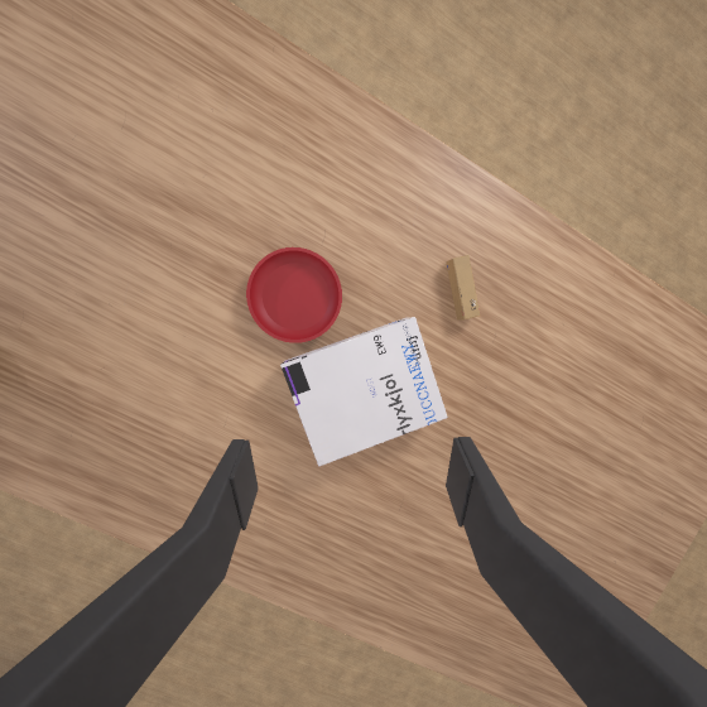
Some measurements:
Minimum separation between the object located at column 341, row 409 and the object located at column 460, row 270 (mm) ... 52 millimetres
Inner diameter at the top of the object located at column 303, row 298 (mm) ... 83 millimetres
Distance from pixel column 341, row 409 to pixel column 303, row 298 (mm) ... 114 millimetres
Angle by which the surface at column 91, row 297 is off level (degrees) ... 0 degrees
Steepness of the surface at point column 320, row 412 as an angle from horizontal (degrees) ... 0 degrees
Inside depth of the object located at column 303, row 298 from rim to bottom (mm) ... 12 millimetres
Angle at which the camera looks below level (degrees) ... 83 degrees
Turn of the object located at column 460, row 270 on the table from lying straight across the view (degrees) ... 77 degrees
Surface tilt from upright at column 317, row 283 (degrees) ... 89 degrees
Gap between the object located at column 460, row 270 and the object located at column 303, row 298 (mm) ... 112 millimetres
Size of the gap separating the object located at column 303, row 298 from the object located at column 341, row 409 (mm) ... 11 millimetres
